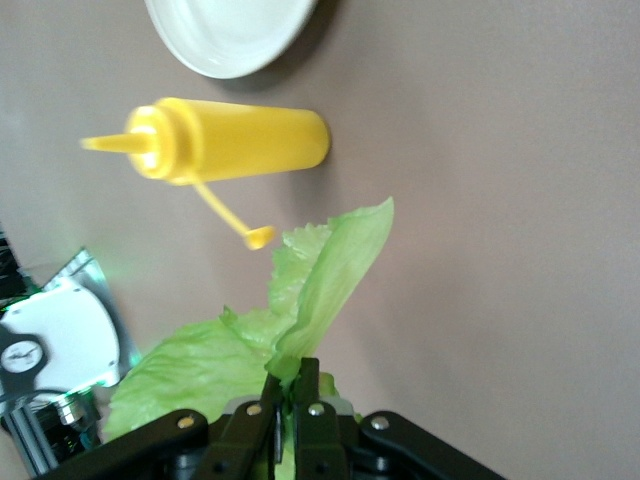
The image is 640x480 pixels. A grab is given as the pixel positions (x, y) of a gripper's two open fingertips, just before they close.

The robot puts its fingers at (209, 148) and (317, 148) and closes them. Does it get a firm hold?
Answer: No

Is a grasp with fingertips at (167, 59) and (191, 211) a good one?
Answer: No

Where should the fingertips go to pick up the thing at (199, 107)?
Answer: [[141, 69], [171, 212]]

